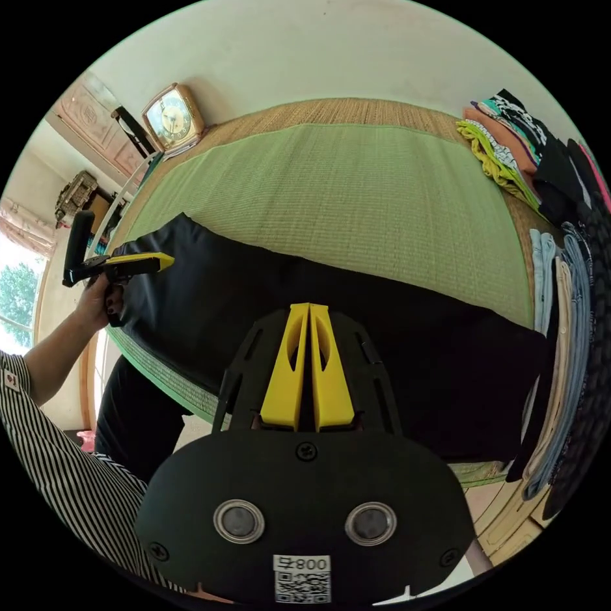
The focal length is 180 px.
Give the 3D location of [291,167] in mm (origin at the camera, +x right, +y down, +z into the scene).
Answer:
(-32, -300, 333)

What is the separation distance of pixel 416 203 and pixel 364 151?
17.9 cm

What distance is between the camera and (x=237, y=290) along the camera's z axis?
0.262 meters

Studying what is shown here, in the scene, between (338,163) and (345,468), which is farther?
(338,163)

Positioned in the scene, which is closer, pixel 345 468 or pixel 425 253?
pixel 345 468

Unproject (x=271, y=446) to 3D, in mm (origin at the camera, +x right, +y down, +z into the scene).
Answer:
(-10, 42, 44)

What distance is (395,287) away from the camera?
0.215 m

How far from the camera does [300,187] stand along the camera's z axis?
1.013ft

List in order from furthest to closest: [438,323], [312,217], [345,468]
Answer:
[312,217] > [438,323] > [345,468]

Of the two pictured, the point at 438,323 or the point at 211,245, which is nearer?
the point at 438,323

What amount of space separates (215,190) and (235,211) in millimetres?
133

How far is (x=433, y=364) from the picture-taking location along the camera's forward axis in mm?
179

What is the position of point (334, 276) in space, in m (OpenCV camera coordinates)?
(0.038, -0.038, 0.235)

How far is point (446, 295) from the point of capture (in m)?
0.201

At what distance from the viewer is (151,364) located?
0.967 feet

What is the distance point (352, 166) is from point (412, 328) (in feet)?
1.044

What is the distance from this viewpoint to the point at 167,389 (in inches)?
10.48

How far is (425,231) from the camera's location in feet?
0.751

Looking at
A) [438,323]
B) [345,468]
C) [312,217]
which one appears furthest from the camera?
[312,217]

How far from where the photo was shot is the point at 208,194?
0.389 metres

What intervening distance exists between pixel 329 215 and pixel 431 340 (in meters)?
0.235

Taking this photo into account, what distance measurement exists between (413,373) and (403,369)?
1.3 cm

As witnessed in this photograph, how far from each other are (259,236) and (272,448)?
0.314 meters
